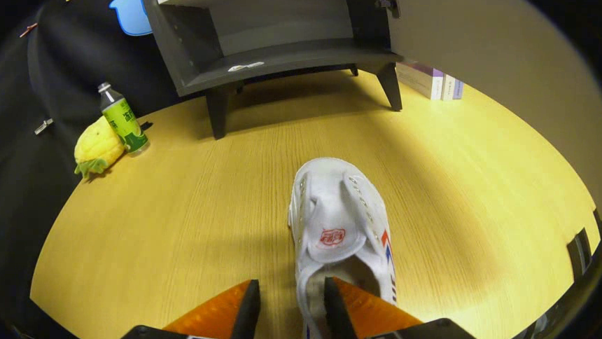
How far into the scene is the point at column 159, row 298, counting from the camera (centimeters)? Roughly 16.9 cm
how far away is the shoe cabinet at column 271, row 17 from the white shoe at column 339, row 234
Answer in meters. Roughly 0.538 m
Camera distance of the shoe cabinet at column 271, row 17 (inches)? Roughly 16.4 in
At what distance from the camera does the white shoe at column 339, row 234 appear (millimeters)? Roughly 152 mm
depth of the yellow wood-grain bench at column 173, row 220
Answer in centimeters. Roughly 25.1 cm
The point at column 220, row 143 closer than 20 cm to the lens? Nope
